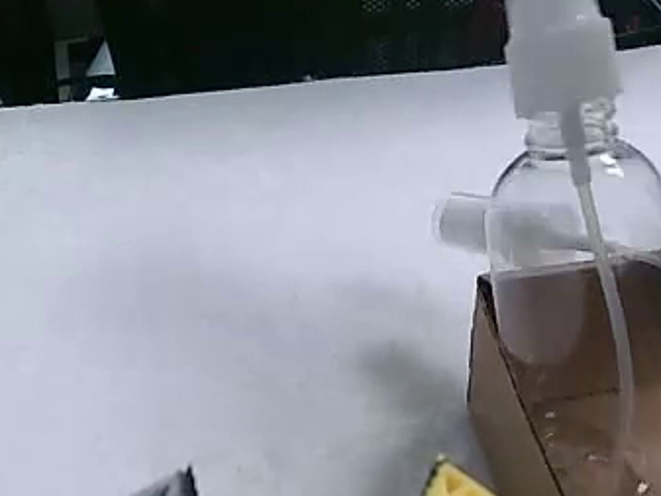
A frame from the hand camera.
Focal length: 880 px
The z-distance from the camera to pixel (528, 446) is 23.0 cm.
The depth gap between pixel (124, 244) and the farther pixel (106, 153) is 6.4 cm.
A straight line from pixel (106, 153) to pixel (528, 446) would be 28.0 cm long.
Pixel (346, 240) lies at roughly 36.7 cm from the camera.
